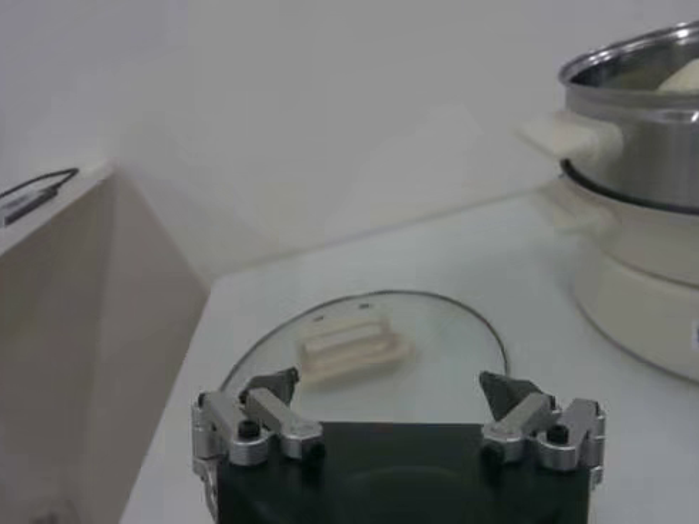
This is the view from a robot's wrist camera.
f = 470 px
Query: I'm checking: the cover @ x=370, y=342 further than 90 cm from the camera?
Options: Yes | No
Result: No
Query: I'm checking: the surface at x=127, y=150 further than 200 cm from the camera?
Options: Yes | No
Result: No
Query: I'm checking: the surface at x=414, y=57 further than 39 cm from the camera?
Options: Yes | No
Result: Yes
Query: I'm checking: the surface at x=6, y=284 further than 30 cm from the camera?
Options: No | Yes
Result: Yes
Query: I'm checking: the surface at x=543, y=296 further than 20 cm from the camera?
Options: Yes | No
Result: Yes
